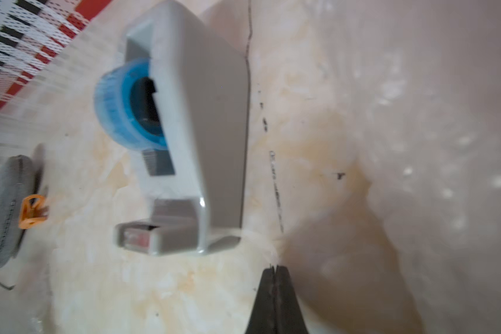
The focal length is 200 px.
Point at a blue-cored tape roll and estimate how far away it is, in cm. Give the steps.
Position in the image: (122, 105)
Opposite edges: (97, 115), (153, 104)
Size in pixels = √((153 − 97)² + (115 − 104)²) = 57 px
Actual size ≈ 2.4 cm
Depth = focal length × actual size ÷ size in pixels = 200 × 2.4 ÷ 57 = 8.4 cm
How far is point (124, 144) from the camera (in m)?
0.093
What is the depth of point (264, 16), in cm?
12.5
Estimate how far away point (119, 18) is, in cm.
22.2
